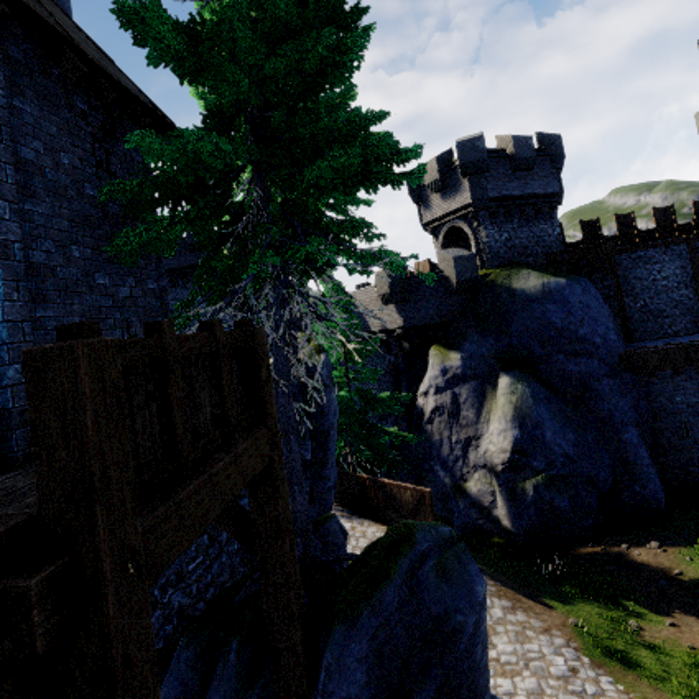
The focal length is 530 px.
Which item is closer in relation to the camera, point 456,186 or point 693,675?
point 693,675

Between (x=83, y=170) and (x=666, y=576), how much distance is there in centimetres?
1936

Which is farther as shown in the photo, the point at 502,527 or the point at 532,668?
the point at 502,527

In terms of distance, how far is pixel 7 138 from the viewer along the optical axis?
5.93m

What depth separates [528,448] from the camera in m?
21.7

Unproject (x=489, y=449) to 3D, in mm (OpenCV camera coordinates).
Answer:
(5635, 3940, 22732)

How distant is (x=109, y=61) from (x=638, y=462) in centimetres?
2299

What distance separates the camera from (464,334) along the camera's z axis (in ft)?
83.5

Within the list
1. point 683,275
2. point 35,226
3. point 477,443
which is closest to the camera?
point 35,226

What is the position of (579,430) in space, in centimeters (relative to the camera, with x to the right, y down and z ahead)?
(905, 302, 2220)

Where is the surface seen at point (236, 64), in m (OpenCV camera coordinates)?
(-1.68, -4.22, 7.24)

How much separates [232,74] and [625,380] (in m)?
21.9

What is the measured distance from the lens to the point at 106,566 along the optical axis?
8.28 feet

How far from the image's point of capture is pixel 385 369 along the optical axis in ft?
102

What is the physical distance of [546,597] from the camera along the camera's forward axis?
55.2 feet

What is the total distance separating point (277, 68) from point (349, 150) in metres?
2.31

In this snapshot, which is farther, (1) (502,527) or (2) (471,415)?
(2) (471,415)

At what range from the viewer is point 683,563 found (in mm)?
17982

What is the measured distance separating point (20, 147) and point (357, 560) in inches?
284

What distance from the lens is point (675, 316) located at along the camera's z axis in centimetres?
3020

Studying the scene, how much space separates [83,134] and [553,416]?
19723 mm

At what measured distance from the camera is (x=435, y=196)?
29.9 m

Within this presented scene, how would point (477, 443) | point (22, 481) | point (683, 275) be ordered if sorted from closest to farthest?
point (22, 481), point (477, 443), point (683, 275)
